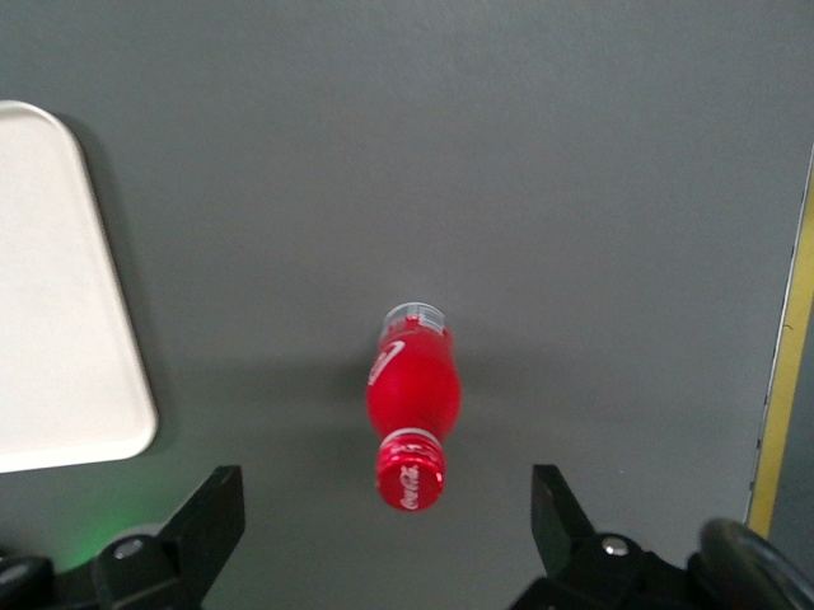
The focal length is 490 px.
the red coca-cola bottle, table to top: 18.5 centimetres.
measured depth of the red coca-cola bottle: 24.1 centimetres.
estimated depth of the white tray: 37.5 centimetres.
